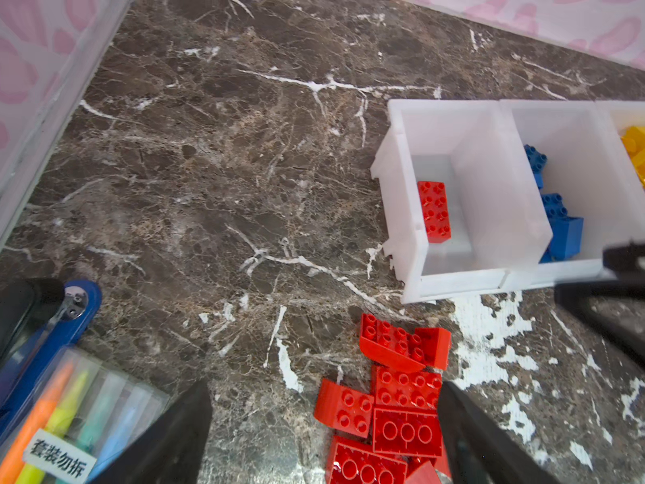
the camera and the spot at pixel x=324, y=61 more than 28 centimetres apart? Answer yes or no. Yes.
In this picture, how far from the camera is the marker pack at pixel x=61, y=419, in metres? 0.212 metres.
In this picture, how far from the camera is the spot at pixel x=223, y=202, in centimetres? 29.4 centimetres.
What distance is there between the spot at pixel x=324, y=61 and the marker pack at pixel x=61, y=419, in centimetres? 44.4 centimetres.
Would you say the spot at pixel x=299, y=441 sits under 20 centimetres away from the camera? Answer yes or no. No.
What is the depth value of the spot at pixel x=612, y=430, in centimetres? 28.3 centimetres.
